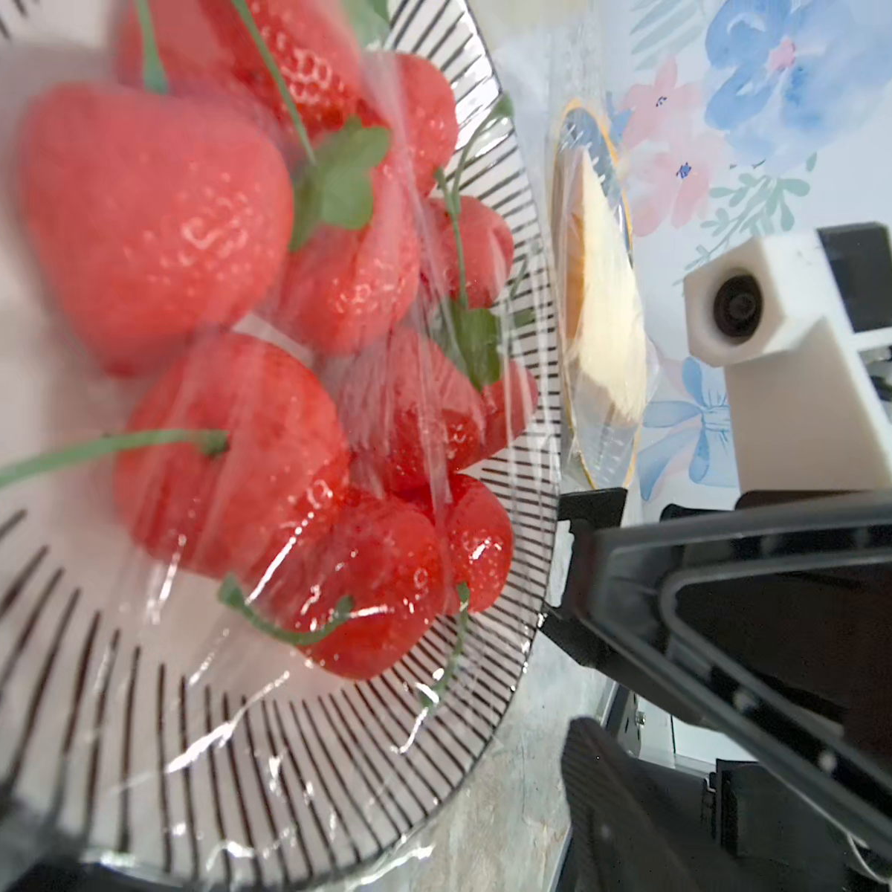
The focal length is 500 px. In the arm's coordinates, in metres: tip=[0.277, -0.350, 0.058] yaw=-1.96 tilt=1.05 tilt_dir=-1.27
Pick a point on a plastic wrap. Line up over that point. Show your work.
Plastic wrap: at (126, 369)
Going straight down, the gripper lands at: (308, 710)
Error right in the picture: about -0.047 m
Error up in the picture: about 0.059 m
Picture right, in the arm's axes = (cos(yaw), sin(yaw)) = (cos(-1.96), sin(-1.96)) = (-0.379, -0.925)
Picture up, in the arm's axes = (-sin(yaw), cos(yaw)) = (0.925, -0.379)
Move = error right * picture right + error up * picture up = -0.047 * (-0.379, -0.925) + 0.059 * (0.925, -0.379) = (0.072, 0.021) m
Goal = tip + move = (0.277, -0.350) + (0.072, 0.021) = (0.349, -0.329) m
Distance to move = sqrt(0.072^2 + 0.021^2) = 0.075 m
Lined up before the move (within 0.02 m)? 0.075 >= 0.02, so no
